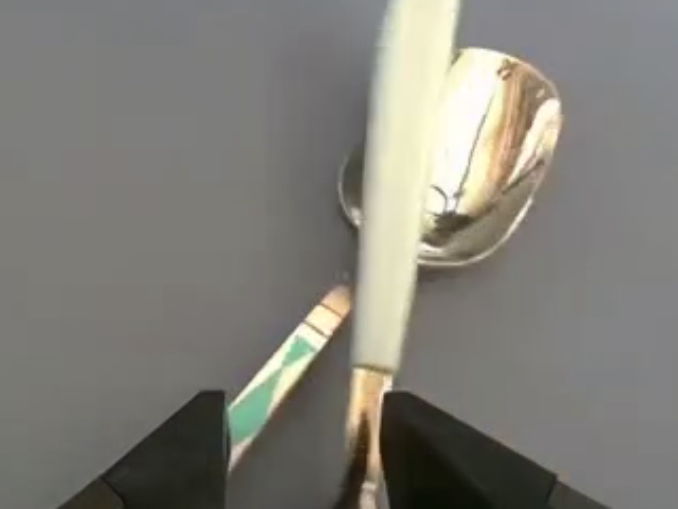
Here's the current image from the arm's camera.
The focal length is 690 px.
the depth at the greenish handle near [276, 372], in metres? Approximately 0.11 metres
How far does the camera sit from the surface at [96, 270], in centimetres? Approximately 11 centimetres
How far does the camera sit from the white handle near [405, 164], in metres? Approximately 0.12 metres
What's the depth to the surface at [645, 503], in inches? Approximately 5 inches
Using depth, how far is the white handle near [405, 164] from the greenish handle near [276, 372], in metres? Approximately 0.04 metres
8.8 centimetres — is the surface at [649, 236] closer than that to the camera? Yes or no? No
